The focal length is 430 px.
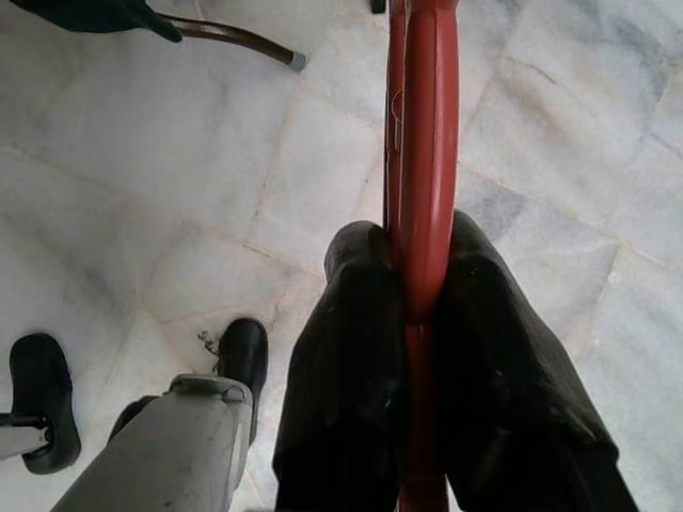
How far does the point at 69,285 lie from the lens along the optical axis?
62.1 cm

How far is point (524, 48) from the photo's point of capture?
719mm

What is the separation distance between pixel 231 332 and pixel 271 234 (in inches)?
6.11

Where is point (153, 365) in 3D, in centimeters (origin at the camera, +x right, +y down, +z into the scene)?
(-27.8, 16.4, 62.6)

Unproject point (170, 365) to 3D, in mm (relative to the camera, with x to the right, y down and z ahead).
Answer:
(-253, 164, 627)

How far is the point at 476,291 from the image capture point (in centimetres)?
6.2

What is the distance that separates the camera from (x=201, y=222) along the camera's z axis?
2.111ft

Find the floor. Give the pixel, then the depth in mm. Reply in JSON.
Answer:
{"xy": [160, 181], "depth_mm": 641}

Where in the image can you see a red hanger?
(424, 160)

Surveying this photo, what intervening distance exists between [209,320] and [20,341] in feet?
0.848

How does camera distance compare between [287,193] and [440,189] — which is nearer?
[440,189]

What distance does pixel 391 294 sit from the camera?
6.3cm

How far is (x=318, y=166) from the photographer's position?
665 mm

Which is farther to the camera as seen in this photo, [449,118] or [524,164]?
[524,164]

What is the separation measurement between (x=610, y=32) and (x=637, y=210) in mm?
310

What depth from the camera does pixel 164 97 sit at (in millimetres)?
647

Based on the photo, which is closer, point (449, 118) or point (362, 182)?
point (449, 118)

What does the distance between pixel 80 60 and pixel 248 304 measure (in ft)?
1.452

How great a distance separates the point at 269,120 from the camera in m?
0.661
